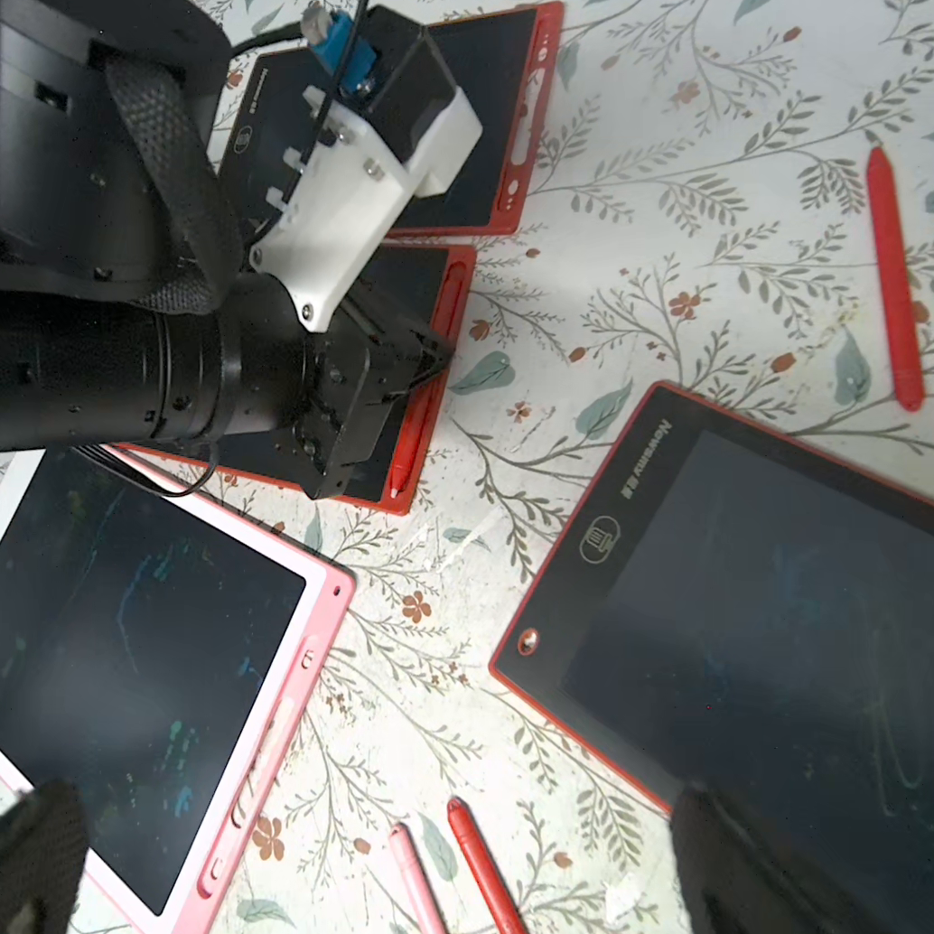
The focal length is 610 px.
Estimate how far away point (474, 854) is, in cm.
24.8
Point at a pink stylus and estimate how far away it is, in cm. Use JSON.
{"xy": [418, 890], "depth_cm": 25.2}
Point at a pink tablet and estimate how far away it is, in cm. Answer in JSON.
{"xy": [129, 633], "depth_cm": 34.4}
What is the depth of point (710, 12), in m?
0.318
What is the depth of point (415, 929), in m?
0.251
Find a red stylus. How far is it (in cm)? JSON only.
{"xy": [882, 190], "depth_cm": 26.1}
